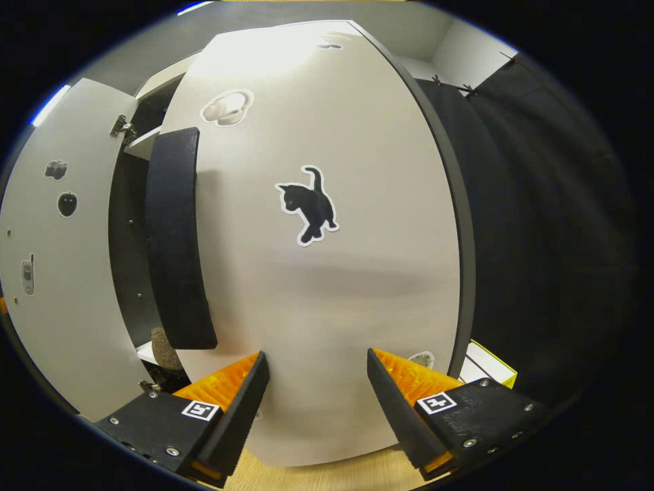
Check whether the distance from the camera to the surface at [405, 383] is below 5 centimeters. no
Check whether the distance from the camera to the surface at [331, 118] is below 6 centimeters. no
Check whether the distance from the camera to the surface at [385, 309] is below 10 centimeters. no
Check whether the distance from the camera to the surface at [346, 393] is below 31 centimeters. yes
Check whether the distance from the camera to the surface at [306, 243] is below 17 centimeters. yes
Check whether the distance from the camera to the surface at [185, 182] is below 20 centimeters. yes
